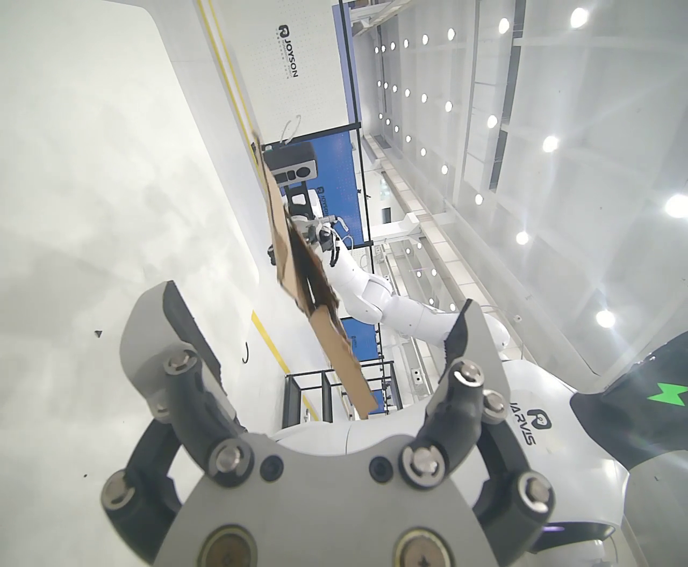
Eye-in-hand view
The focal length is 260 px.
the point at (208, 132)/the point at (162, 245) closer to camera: the point at (162, 245)
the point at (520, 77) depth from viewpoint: 3.4 m
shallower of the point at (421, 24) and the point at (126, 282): the point at (126, 282)
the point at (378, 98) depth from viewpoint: 6.6 m
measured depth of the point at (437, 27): 4.5 m
